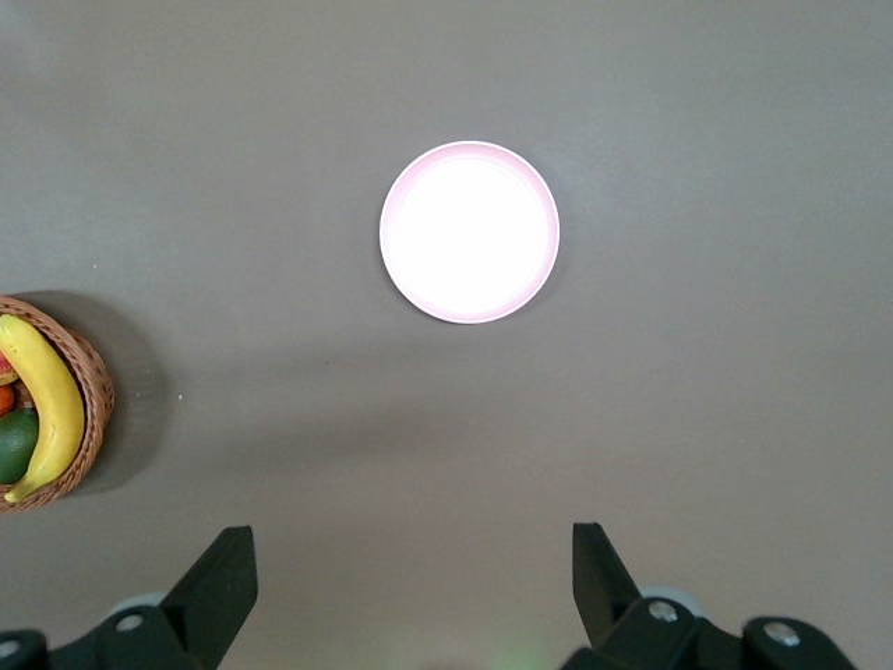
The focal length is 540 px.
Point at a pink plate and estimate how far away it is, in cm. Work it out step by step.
Position in the image: (469, 215)
Opposite edges: (469, 141), (469, 323)
Apparent span = 323 − 141 = 182 px
Physical span ≈ 19.6 cm
Distance from the camera = focal length × physical span ÷ apparent span = 540 × 19.6 ÷ 182 = 58.2 cm
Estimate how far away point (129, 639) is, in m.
0.098
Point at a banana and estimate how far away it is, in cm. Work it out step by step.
Position in the image: (50, 384)
Opposite edges: (41, 334), (45, 483)
Apparent span = √((45 − 41)² + (483 − 334)²) = 149 px
Physical span ≈ 16.6 cm
Distance from the camera = focal length × physical span ÷ apparent span = 540 × 16.6 ÷ 149 = 60.2 cm
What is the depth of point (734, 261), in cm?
61.3
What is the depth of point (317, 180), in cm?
60.6
